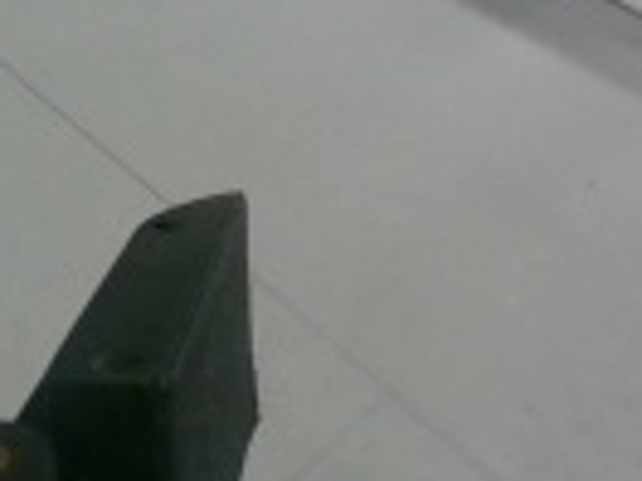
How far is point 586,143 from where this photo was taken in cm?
21.1

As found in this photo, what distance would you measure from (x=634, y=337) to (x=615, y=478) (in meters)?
0.027

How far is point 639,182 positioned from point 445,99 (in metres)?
0.045

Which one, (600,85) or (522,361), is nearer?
(522,361)

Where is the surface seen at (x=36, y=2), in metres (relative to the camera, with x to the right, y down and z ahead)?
(-0.068, -0.058, 0.259)

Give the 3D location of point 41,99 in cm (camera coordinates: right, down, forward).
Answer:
(-6.1, -3.1, 23.5)

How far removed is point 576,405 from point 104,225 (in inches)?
3.80

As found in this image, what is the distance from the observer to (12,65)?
244mm

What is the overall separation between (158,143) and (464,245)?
0.069 metres

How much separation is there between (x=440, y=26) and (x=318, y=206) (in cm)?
5.9

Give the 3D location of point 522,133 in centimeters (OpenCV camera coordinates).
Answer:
(4.2, -2.2, 21.5)

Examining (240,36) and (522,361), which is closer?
(522,361)

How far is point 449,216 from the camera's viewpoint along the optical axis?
203 mm

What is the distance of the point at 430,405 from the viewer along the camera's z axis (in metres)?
0.176

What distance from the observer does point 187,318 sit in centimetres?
8.1

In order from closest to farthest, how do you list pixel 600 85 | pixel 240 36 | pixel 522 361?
1. pixel 522 361
2. pixel 600 85
3. pixel 240 36

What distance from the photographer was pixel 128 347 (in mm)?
77

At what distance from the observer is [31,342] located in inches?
7.60

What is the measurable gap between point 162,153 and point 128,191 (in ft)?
0.040

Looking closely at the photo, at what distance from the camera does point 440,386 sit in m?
0.179

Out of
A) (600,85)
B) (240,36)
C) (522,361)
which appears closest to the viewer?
(522,361)

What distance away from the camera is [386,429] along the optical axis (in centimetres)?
17.4
